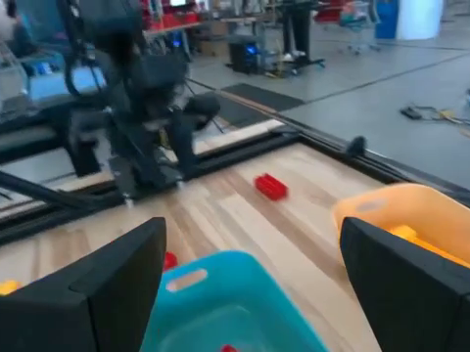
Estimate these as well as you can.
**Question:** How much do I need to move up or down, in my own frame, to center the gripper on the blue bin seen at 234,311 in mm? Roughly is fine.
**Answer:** Target offset 220mm down.

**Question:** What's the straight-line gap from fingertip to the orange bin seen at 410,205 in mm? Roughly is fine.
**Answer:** Close to 392mm.

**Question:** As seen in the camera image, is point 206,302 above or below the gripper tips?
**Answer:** In the camera image, point 206,302 is below the gripper tips.

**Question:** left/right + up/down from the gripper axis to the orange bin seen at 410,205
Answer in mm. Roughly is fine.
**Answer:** Shift 237mm right and 128mm down.

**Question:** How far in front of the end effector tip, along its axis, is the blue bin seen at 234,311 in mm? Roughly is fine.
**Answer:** 194mm forward.

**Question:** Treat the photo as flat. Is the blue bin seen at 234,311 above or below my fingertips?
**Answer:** In the photo, the blue bin seen at 234,311 is below the fingertips.

